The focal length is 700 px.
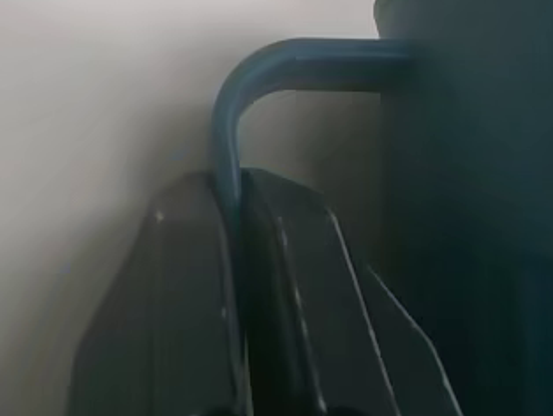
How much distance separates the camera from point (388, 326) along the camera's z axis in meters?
0.068

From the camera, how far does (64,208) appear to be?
9.8 cm

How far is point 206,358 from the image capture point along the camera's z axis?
62 mm

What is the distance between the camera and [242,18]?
0.116m

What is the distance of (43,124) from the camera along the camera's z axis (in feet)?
0.316

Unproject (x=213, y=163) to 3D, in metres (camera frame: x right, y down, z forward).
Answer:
(-0.008, -0.006, 0.086)

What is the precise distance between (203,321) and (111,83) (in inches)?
2.01

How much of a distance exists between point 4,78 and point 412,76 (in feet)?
0.187

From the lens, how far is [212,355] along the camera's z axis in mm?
62

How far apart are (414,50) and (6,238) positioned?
0.199ft

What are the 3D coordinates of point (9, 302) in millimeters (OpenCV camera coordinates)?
(-36, 13, 93)

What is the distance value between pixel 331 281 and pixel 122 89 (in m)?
0.050

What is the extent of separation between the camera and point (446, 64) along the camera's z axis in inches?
3.52

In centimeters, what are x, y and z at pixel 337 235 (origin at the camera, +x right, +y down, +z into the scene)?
(0.6, 0.3, 7.5)

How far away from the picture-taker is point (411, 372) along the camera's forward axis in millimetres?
65

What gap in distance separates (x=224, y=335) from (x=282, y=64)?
0.042 meters

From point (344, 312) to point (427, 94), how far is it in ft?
0.124

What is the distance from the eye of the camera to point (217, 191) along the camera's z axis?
8.4 cm
